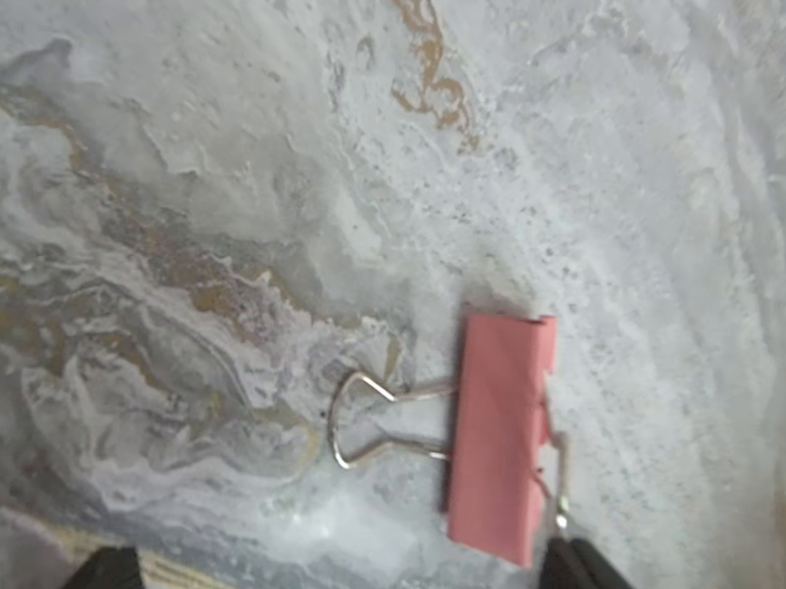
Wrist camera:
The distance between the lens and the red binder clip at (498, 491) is 14.0 centimetres.
